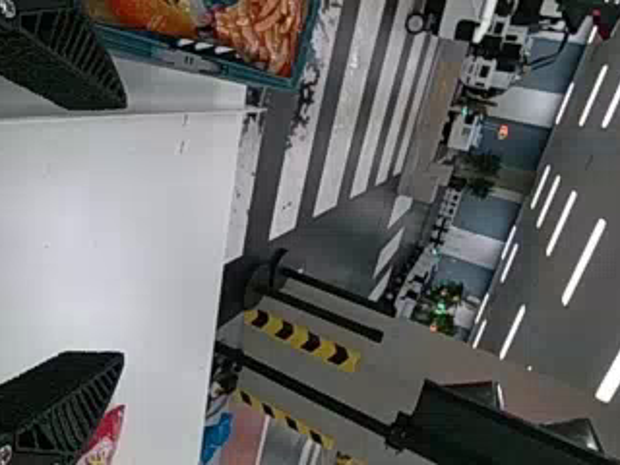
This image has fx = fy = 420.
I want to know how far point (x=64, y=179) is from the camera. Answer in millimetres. 398 mm.
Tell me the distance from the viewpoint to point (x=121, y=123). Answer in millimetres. 442 mm.
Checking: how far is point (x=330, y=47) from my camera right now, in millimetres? 2680 mm.
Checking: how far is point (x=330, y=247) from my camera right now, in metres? 4.213 m.
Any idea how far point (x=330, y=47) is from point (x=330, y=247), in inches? 79.9 in.
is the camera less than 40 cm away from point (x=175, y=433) Nope.
